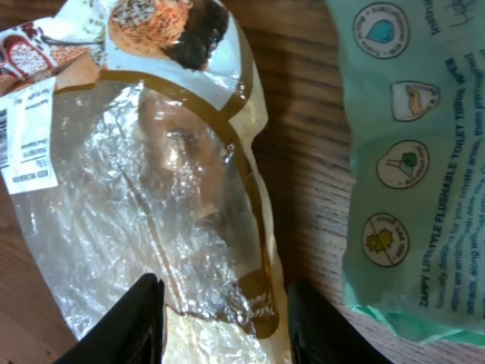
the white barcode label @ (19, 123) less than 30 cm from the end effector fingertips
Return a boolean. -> True
